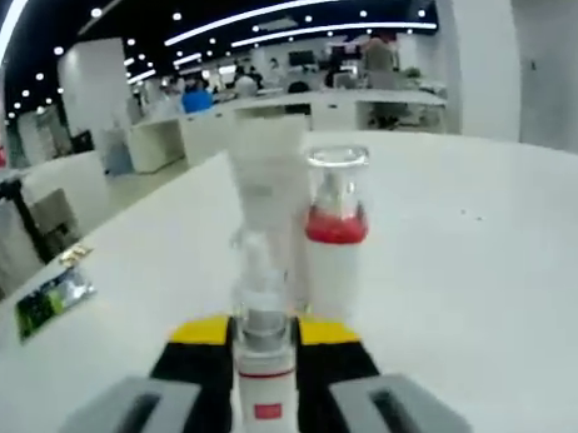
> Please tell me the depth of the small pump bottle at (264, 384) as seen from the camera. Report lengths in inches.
4.0in
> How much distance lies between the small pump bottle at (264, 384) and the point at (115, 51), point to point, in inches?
210.3in
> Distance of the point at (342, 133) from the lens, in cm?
89.0cm
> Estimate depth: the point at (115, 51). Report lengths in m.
3.253m
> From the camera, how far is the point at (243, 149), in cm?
16.2cm
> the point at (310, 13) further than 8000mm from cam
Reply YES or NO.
NO
